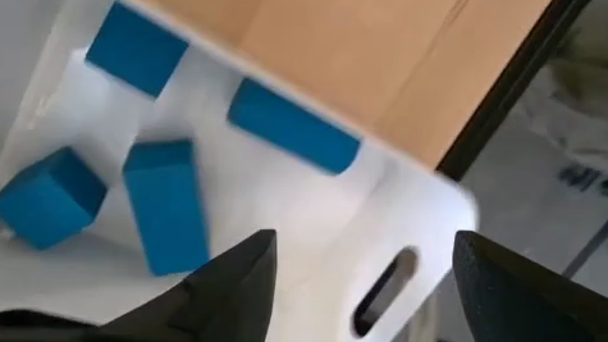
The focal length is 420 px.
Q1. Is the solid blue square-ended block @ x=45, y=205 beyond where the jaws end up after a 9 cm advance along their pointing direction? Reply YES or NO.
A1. NO

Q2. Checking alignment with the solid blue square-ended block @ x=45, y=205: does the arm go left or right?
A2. Left

